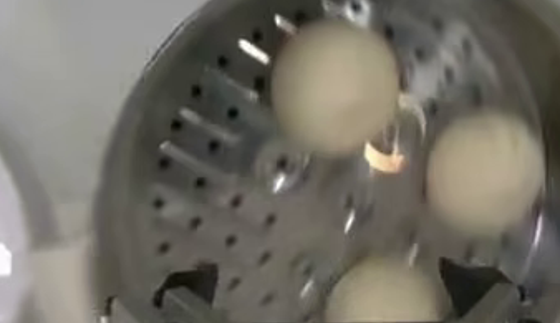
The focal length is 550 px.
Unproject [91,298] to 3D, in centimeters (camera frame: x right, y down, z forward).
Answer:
(-9.2, 6.7, 27.3)

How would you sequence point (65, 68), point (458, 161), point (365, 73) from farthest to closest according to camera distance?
point (65, 68), point (458, 161), point (365, 73)

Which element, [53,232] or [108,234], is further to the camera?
[53,232]

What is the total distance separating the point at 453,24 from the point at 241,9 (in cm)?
13.3

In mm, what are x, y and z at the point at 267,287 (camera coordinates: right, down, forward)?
(-8, 80, 350)

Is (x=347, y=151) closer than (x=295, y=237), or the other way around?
(x=347, y=151)

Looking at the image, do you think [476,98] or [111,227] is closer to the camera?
[111,227]

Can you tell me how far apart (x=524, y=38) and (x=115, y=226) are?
25.9cm

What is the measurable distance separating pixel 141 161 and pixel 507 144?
0.215 metres

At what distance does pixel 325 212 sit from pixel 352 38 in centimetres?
11.1

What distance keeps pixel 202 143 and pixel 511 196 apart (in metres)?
0.186

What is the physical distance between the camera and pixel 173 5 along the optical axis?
0.450 metres

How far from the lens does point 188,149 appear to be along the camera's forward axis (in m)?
0.324

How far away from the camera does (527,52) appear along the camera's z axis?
327 millimetres

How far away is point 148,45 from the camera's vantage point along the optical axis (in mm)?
452

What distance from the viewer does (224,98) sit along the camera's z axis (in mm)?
320

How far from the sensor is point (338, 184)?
343mm

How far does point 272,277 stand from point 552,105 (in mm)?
207

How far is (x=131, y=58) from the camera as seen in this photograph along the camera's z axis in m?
0.452

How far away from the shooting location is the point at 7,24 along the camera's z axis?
0.430 m

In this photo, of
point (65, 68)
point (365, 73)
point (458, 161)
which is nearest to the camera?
point (365, 73)

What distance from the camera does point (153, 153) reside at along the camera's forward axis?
12.57 inches

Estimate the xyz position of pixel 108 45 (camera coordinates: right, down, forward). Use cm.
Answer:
(-13.8, -9.4, 44.7)
